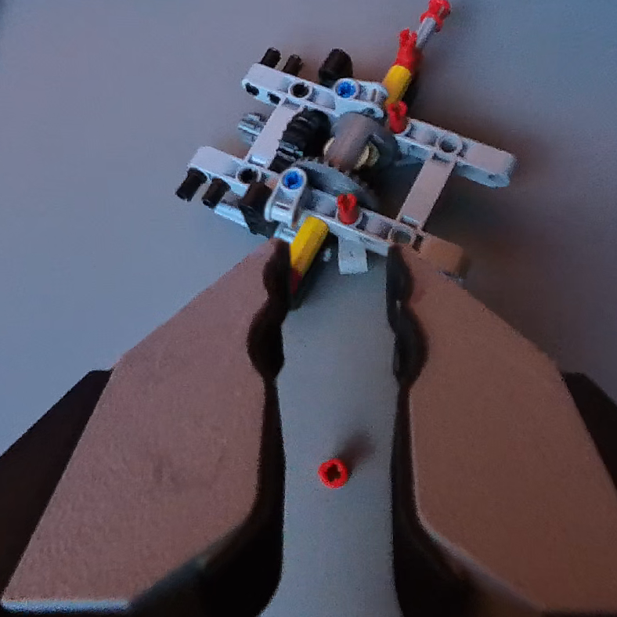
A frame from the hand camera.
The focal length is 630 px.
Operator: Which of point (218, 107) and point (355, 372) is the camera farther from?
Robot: point (218, 107)
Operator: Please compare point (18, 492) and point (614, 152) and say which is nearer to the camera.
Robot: point (18, 492)
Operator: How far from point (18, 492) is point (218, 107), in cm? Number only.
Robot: 16.0
